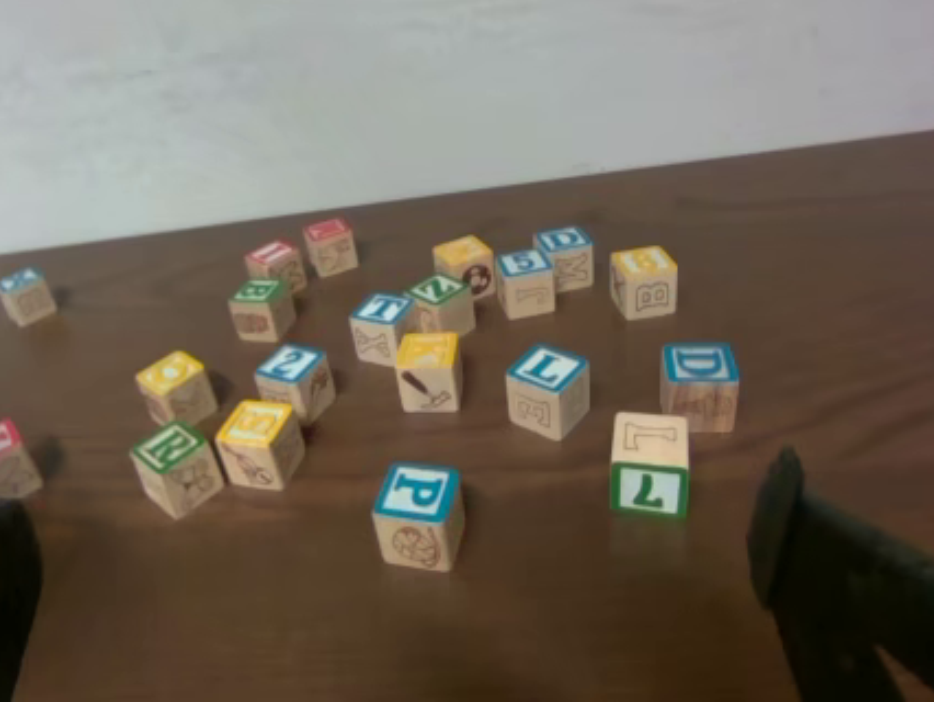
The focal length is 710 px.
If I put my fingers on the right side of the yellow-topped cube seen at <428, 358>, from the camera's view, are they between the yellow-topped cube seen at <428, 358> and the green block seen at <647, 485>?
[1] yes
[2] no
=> 1
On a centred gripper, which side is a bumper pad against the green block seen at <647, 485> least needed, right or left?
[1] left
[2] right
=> 1
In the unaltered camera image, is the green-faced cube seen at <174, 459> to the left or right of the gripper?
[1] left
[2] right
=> 1
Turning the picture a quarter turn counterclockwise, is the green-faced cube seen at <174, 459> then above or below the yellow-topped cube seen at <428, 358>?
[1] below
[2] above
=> 1
